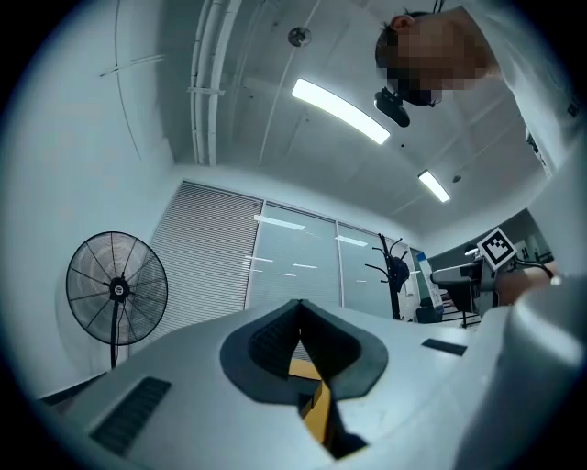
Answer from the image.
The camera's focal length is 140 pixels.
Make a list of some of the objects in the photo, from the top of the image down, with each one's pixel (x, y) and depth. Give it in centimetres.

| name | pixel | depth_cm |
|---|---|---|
| white window blind | [204, 239] | 125.5 |
| white window blind | [296, 257] | 154.4 |
| black coat rack | [397, 272] | 85.7 |

